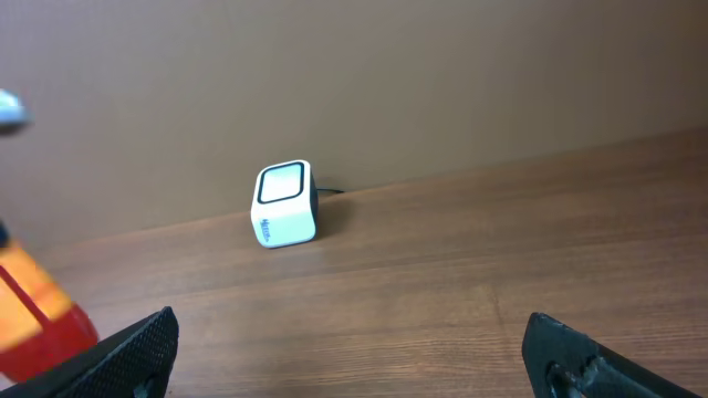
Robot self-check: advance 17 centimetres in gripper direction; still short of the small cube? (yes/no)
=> Yes.
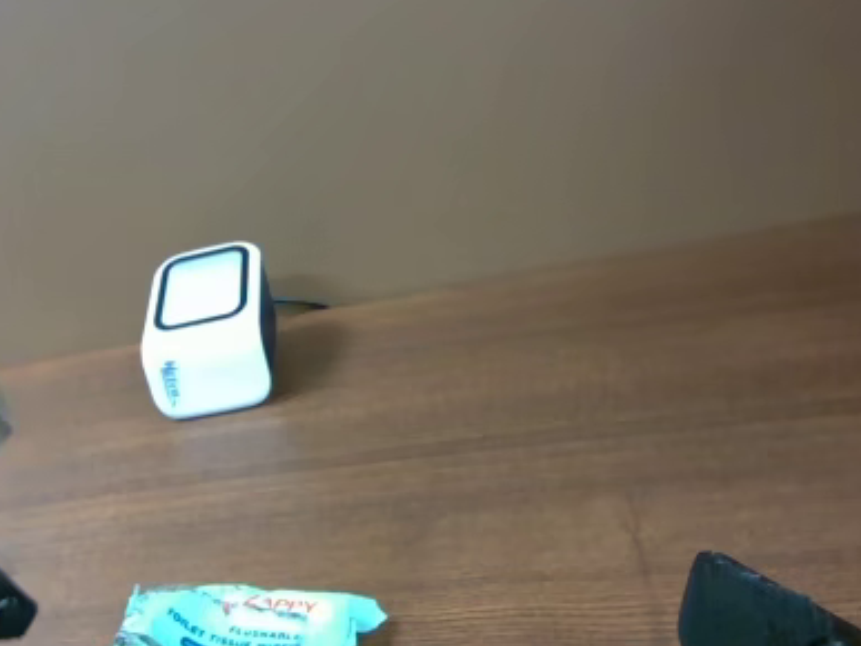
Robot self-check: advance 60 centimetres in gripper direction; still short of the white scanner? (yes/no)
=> No.
